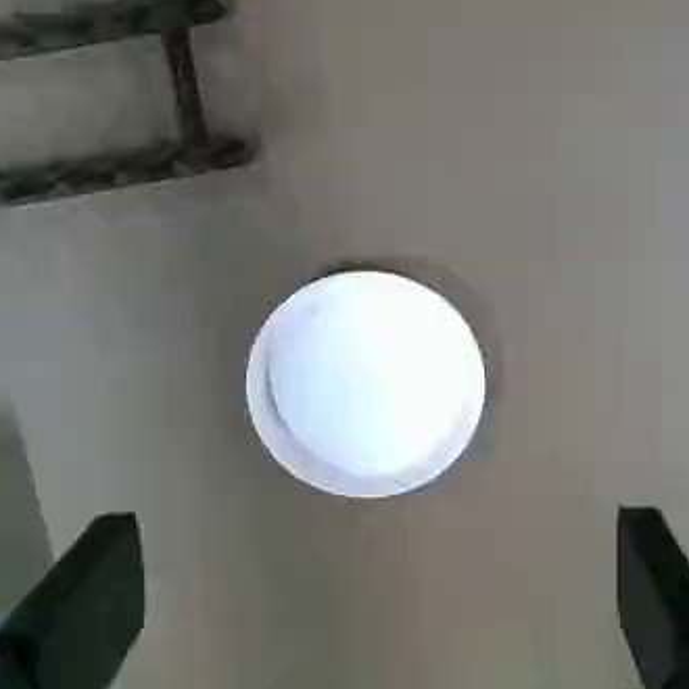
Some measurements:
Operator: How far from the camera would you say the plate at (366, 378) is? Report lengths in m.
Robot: 0.645 meters
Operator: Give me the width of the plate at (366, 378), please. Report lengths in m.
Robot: 0.190 meters
